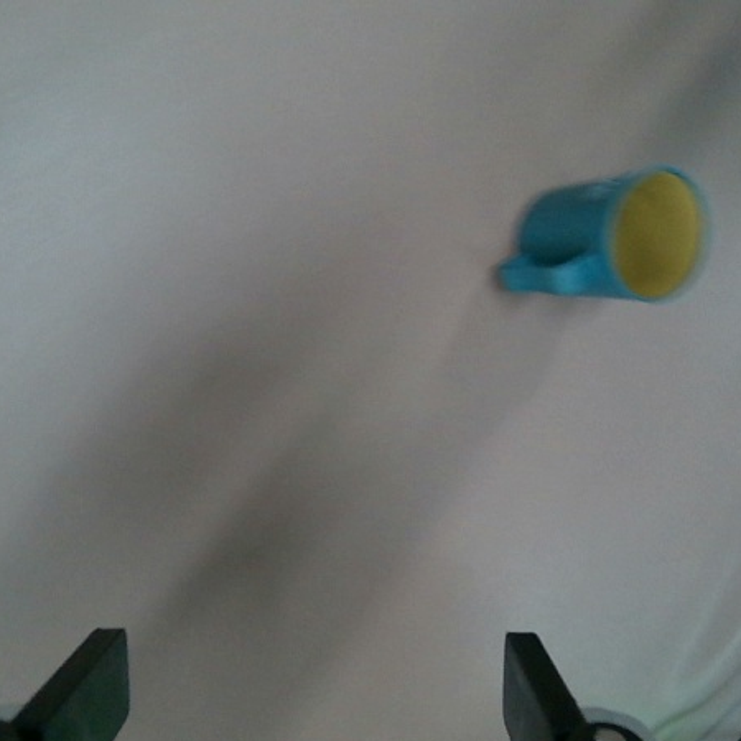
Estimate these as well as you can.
How long is the mug, measured along its longest visible side (inches)? Answer: 4.4
From this photo, how wide is the mug (inches)? Answer: 2.7
